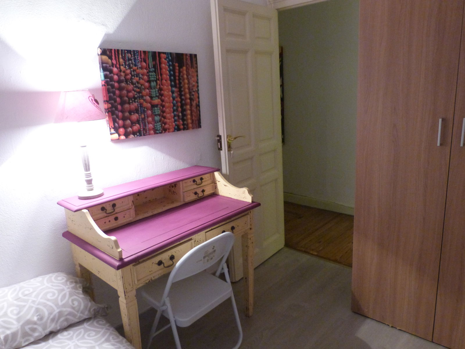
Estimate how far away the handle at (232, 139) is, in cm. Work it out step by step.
Endpoints: (226, 137), (245, 137)
True span ≈ 12.9 cm
Apparent span = 245 − 226 = 19 px
Focal length ≈ 340 px
Depth = focal length × true span ÷ apparent span = 340 × 12.9 ÷ 19 = 230.8 cm
